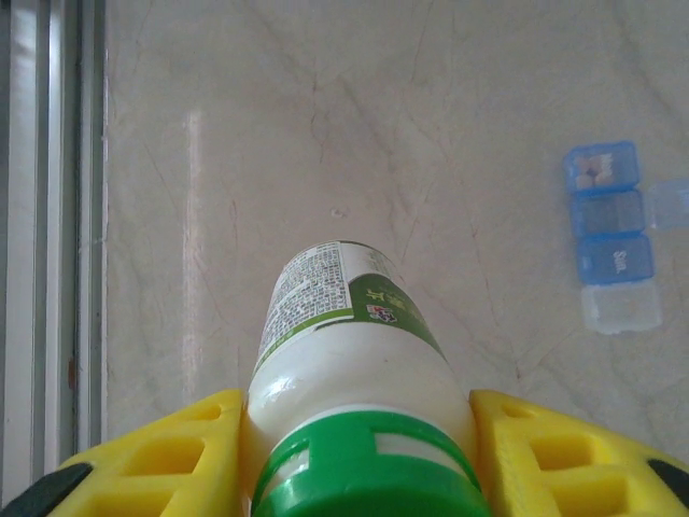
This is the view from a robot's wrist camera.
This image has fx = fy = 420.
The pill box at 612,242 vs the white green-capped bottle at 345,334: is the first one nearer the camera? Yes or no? No
